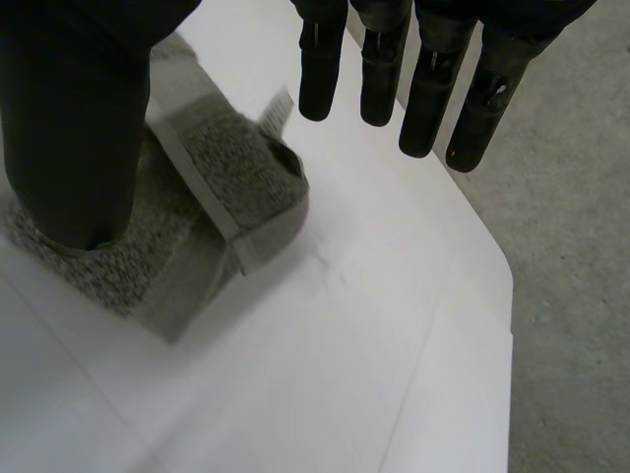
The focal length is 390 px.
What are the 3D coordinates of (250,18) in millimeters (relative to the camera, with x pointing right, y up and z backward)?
(-58, 204, -365)

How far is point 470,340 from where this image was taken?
1.221 ft

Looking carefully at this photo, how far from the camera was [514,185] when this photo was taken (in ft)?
1.84

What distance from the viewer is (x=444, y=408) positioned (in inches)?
11.41

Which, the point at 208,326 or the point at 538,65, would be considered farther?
the point at 538,65

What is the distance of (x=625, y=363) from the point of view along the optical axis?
0.59 m

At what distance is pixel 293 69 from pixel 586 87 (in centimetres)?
37.1

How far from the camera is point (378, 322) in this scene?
0.923 ft

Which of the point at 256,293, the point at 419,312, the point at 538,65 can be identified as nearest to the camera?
the point at 256,293

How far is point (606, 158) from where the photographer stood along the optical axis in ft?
1.63

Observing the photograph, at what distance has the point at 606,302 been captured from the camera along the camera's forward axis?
56.9cm

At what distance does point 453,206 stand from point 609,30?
0.26 metres

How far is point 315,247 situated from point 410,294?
0.363 ft

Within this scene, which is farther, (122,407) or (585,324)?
(585,324)

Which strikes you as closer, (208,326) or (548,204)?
(208,326)

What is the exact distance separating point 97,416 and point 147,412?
19mm

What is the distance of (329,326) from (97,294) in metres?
0.14

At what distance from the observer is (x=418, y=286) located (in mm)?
349

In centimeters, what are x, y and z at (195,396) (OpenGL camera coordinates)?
(-5.2, -7.4, -17.4)

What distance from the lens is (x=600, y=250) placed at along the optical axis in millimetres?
545

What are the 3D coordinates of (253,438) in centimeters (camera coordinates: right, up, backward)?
(-2.8, -9.7, -18.3)

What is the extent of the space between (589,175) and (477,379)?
1.141 ft

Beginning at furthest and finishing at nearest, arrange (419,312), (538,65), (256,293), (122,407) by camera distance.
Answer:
(538,65) > (419,312) > (256,293) > (122,407)
